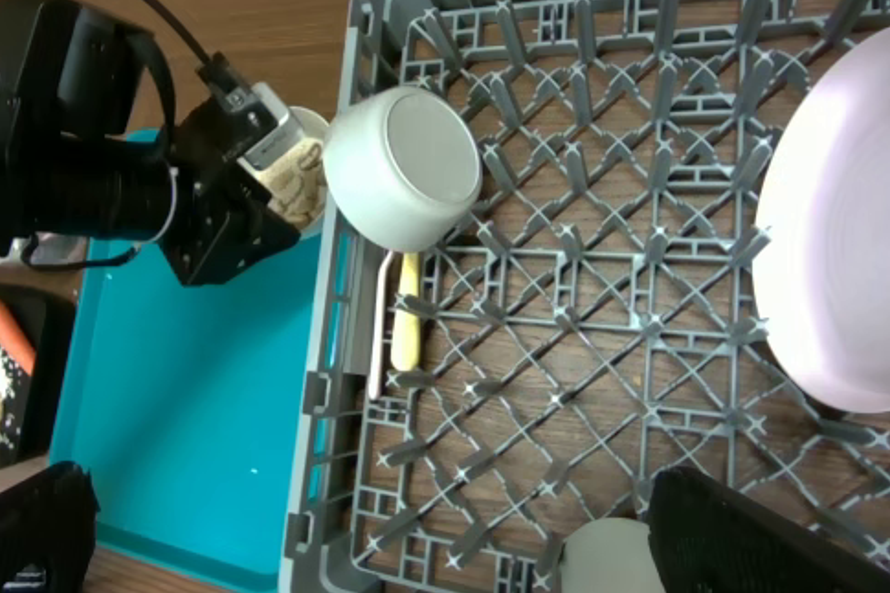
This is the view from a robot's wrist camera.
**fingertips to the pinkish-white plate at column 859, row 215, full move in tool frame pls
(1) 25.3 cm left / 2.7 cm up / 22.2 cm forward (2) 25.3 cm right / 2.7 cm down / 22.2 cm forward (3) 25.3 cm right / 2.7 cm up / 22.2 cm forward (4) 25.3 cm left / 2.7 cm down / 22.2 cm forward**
2

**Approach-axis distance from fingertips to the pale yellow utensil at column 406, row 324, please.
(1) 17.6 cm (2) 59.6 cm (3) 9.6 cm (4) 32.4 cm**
4

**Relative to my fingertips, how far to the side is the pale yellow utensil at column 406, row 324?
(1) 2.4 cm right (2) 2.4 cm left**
1

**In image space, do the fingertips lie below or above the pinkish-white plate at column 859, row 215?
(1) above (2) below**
2

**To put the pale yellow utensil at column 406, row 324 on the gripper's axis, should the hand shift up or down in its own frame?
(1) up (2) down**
2

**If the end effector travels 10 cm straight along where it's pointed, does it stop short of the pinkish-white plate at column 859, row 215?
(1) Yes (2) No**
1

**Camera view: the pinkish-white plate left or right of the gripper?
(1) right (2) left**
1

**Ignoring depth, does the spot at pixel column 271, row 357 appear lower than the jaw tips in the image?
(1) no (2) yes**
1

